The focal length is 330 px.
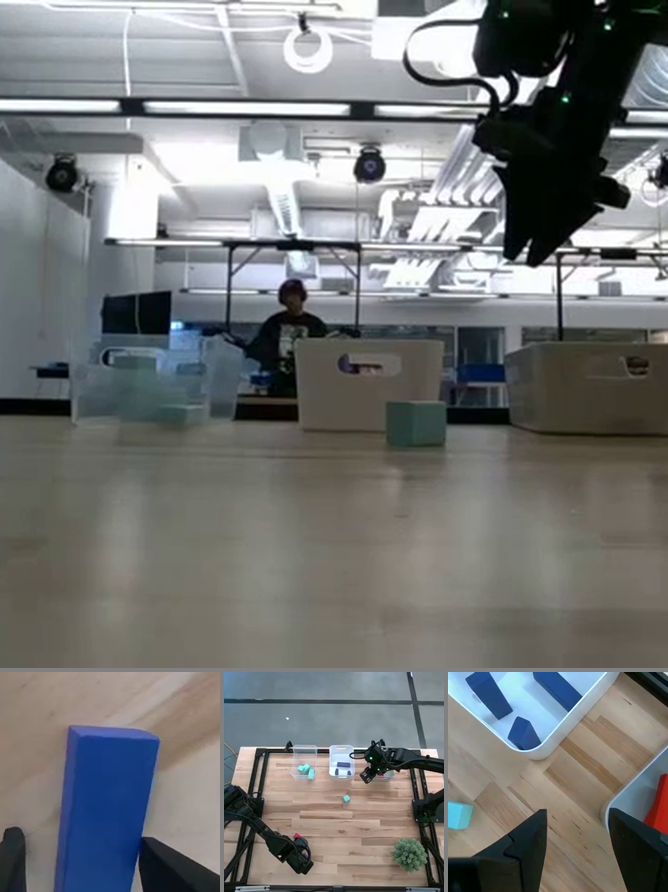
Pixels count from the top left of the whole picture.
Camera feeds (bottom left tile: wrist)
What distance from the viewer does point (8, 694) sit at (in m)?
0.089

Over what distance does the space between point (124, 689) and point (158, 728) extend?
17mm

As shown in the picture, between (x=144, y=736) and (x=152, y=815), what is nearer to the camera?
(x=144, y=736)

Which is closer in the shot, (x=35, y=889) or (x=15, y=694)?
(x=15, y=694)

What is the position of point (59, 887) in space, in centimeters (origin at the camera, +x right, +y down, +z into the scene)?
(-1.7, 3.5, 10.5)

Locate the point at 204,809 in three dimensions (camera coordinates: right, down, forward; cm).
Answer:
(3.4, 1.0, 12.3)

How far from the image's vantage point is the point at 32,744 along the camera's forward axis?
0.096 metres

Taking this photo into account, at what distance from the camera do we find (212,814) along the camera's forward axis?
0.125 meters

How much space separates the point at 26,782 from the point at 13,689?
0.027 meters

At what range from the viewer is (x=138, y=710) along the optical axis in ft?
0.337

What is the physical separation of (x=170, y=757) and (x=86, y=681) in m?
0.037

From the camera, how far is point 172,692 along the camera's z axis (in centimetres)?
10.4

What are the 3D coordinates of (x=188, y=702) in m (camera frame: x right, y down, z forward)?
(0.024, -0.024, 0.107)

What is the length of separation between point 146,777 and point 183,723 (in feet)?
0.079

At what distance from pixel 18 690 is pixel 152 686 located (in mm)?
40

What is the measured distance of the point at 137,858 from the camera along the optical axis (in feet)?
0.381

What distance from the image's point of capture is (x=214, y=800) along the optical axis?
0.123 m

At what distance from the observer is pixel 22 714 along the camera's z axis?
9.2 centimetres

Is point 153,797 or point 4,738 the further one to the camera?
point 153,797

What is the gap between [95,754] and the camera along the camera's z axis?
90 millimetres

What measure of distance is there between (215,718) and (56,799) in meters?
0.058
